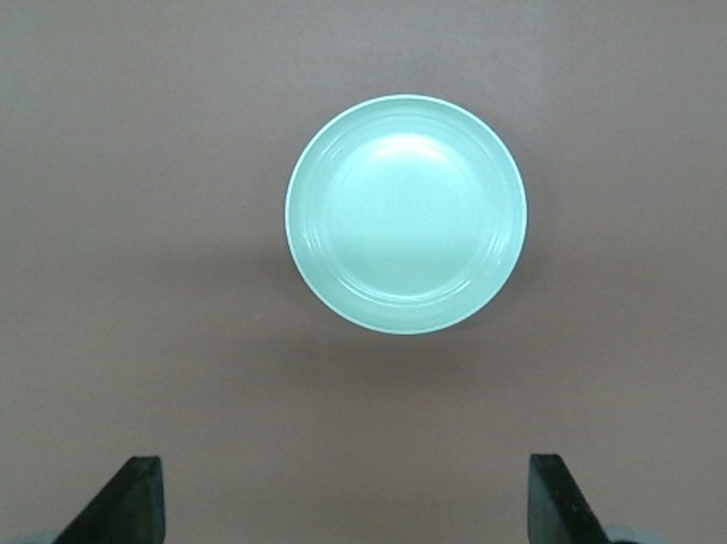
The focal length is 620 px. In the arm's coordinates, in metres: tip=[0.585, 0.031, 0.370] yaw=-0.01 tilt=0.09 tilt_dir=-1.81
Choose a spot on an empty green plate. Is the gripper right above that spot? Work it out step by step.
Empty green plate: pixel (405, 212)
Spot straight below the gripper: (382, 231)
Offset right in the picture ≈ 0.020 m
Offset up in the picture ≈ 0.016 m
Picture right, in the arm's axes = (cos(yaw), sin(yaw)) = (cos(-0.01), sin(-0.01)) = (1.000, -0.010)
Picture up, in the arm's axes = (-sin(yaw), cos(yaw)) = (0.010, 1.000)
Move = offset right × picture right + offset up × picture up = 0.020 × (1.000, -0.010) + 0.016 × (0.010, 1.000) = (0.020, 0.016) m
New position = tip + move = (0.585, 0.031) + (0.020, 0.016) = (0.605, 0.047) m
Distance to move = √(0.020² + 0.016²) = 0.026 m
Lined up (within 0.02 m)? 0.026 ≥ 0.02, so no
